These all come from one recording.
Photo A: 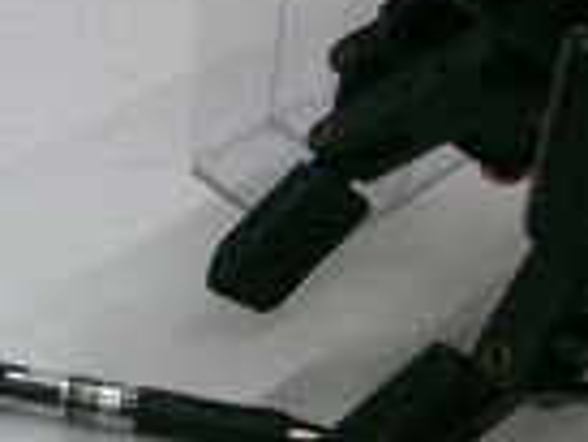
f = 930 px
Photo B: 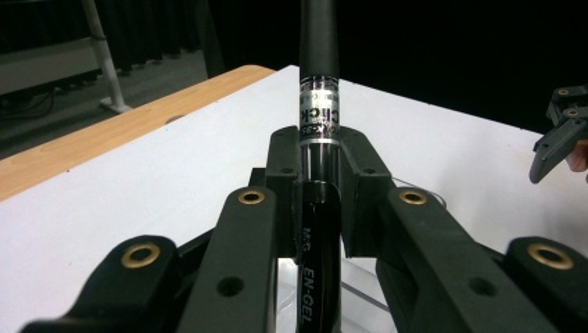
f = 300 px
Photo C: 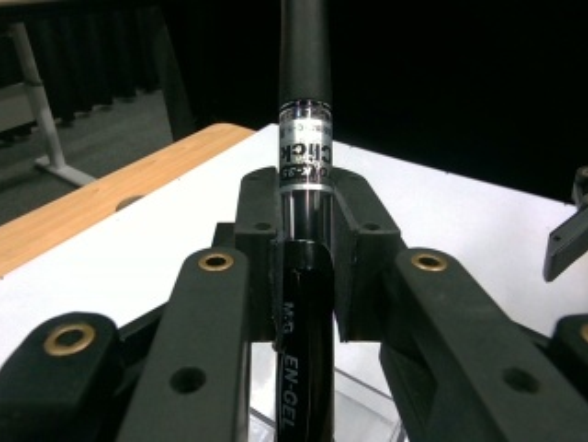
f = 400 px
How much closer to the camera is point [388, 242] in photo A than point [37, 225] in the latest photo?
7.3cm
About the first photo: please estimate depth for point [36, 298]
around 28.1cm
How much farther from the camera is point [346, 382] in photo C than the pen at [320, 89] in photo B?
15.3cm
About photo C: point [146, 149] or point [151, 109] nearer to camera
point [146, 149]
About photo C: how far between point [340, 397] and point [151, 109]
around 250.2cm
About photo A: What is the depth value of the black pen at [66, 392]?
around 24.5cm
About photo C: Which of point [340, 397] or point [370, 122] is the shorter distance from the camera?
point [340, 397]
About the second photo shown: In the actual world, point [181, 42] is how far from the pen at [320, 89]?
around 271.8cm
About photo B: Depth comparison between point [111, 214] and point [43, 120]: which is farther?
point [43, 120]
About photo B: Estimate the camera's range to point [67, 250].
around 21.8cm
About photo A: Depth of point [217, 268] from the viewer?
around 25.1cm
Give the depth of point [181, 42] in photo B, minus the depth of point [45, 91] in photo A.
209.4cm
